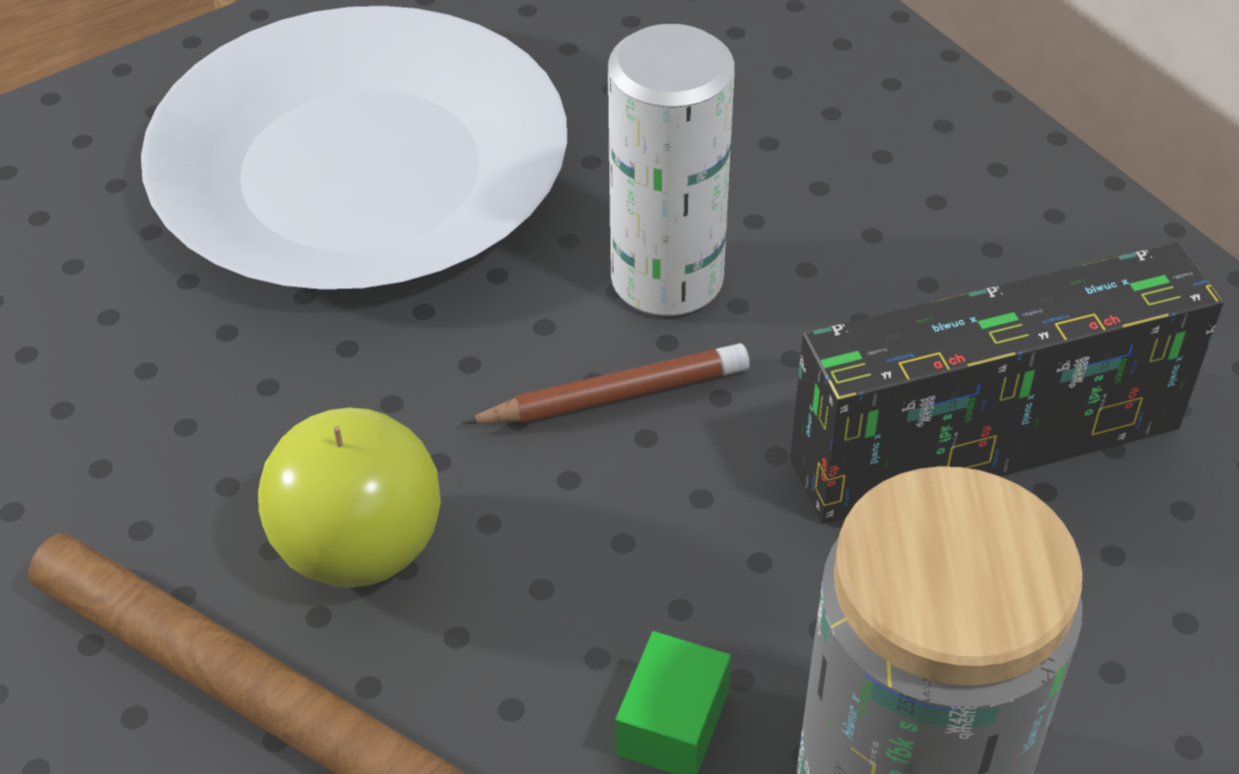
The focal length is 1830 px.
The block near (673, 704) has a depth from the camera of 683 mm.
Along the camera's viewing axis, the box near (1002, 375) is 732 mm out.
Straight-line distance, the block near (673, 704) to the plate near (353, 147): 374 mm.
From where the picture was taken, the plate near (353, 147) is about 924 mm away.
